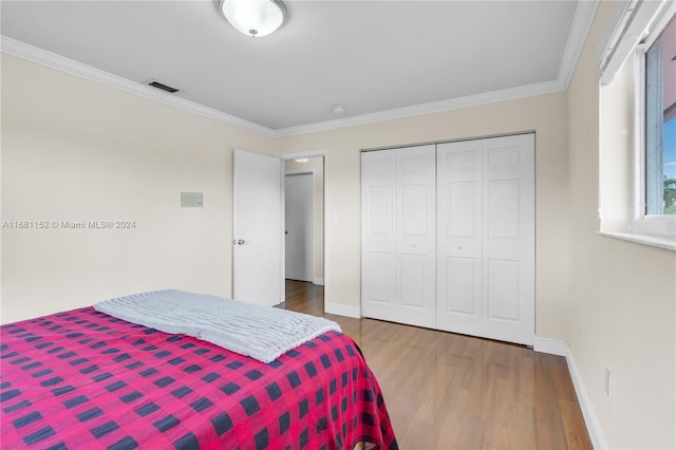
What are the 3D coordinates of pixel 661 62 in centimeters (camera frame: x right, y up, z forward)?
(132, 66, 129)

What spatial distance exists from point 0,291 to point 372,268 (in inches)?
126

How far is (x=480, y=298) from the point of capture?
127 inches

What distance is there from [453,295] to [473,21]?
2471 mm

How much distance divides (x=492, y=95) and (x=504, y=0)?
4.57 ft

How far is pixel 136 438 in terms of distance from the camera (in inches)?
31.7

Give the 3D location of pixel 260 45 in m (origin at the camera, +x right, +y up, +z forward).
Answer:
(-0.55, 1.27, 2.25)

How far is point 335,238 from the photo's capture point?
13.4 ft

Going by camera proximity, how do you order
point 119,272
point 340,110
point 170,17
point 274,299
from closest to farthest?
1. point 170,17
2. point 119,272
3. point 340,110
4. point 274,299

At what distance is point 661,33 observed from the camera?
4.20 feet

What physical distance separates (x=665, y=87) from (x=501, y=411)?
6.23 ft

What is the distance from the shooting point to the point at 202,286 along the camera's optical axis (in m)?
3.44

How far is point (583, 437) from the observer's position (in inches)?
69.2

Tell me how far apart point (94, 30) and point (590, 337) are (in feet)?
11.8

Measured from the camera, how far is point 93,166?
8.52 feet

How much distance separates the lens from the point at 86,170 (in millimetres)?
2553

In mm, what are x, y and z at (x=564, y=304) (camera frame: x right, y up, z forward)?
(2023, -712, 2826)

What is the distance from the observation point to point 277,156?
4.46 meters

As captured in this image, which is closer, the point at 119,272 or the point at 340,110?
the point at 119,272

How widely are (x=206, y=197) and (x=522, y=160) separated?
3278 millimetres

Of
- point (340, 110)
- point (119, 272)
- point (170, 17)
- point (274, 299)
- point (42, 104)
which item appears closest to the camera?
point (170, 17)

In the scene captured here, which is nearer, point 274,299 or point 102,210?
point 102,210

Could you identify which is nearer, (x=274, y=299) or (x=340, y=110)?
(x=340, y=110)
